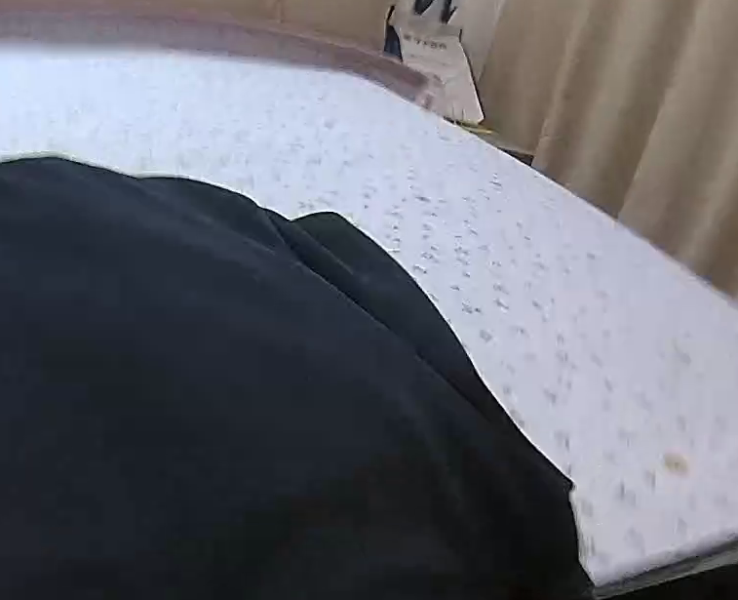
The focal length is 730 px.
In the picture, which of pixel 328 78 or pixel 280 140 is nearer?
pixel 280 140

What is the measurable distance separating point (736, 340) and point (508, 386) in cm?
42.6

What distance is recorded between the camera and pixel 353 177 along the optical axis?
79.7 cm

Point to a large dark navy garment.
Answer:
(198, 417)

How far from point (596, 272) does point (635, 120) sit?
103.0 centimetres

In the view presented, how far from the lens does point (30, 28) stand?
4.026 feet

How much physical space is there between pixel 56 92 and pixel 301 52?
77.5 centimetres

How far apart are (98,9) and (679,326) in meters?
1.211

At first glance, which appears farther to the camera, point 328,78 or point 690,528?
point 328,78

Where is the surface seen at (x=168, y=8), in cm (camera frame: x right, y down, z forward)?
(-39.4, -63.6, 141.6)

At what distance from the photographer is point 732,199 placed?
1.370 meters

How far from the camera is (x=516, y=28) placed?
1983mm

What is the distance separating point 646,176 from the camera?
1.555 metres

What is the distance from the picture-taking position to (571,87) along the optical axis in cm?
177.7

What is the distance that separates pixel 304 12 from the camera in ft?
5.228

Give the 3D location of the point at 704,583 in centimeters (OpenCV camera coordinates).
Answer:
(8.8, 6.7, 16.2)

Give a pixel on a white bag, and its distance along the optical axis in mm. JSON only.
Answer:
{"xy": [437, 46], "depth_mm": 2031}

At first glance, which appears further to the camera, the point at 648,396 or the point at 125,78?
the point at 125,78

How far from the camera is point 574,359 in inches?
20.89
